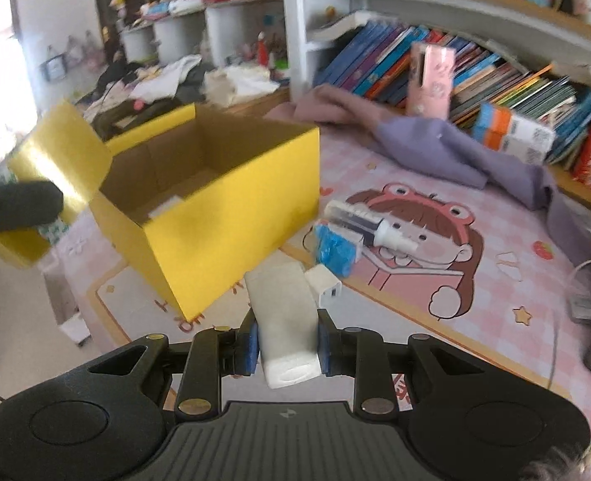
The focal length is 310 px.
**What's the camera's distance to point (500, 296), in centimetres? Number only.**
27.9

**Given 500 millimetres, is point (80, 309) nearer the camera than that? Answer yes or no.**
yes

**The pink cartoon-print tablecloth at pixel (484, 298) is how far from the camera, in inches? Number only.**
11.0

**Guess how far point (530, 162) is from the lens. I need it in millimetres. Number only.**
415

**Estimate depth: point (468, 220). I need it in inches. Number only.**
14.8

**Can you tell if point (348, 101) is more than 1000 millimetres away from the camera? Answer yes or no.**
no

